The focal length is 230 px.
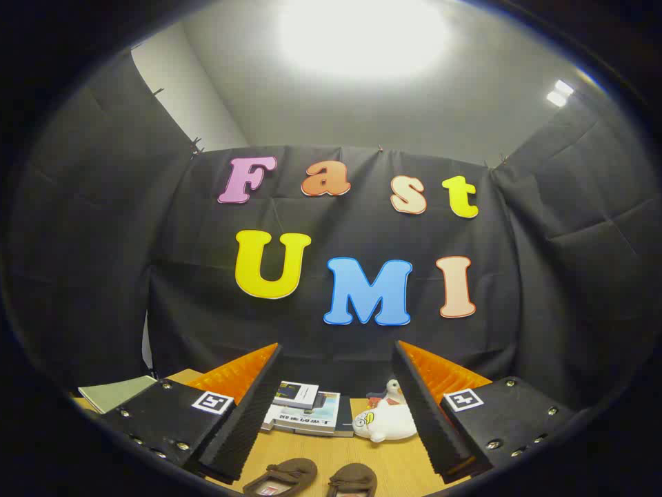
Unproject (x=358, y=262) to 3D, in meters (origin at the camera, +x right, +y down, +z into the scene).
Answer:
(0.113, 0.065, 0.909)

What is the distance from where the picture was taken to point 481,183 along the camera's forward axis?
1.009 meters

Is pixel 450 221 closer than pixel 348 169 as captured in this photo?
Yes

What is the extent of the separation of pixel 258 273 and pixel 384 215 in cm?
61.9

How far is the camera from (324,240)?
3.130 feet

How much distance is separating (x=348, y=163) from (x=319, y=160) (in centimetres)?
15.4

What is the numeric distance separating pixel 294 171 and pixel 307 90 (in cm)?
144.2

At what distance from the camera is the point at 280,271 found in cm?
91.3

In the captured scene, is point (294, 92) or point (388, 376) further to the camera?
point (294, 92)

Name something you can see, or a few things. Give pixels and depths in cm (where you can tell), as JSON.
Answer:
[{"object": "smooth wooden table", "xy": [405, 470]}, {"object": "glossy plush duck", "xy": [385, 421], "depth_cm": 38.1}]

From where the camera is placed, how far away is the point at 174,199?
40.16 inches

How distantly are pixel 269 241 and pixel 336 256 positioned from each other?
30.0 cm

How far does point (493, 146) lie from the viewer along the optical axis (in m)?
1.792

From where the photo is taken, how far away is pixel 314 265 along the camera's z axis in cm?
92.1

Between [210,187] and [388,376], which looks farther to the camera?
[210,187]

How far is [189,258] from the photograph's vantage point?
0.928 meters

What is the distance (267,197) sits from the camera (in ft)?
3.433

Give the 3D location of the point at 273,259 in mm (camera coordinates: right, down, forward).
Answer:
(-243, 50, 931)
